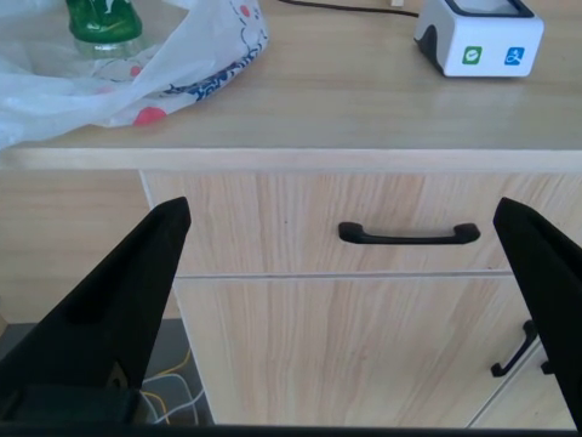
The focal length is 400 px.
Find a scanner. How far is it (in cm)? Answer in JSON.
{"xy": [480, 29], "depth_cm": 38.8}
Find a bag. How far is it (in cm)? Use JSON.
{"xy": [87, 84], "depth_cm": 29.8}
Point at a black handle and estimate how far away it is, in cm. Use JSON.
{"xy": [408, 239], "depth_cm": 35.8}
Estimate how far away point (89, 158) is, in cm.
29.5
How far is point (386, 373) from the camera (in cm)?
56.9
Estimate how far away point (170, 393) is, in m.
1.11
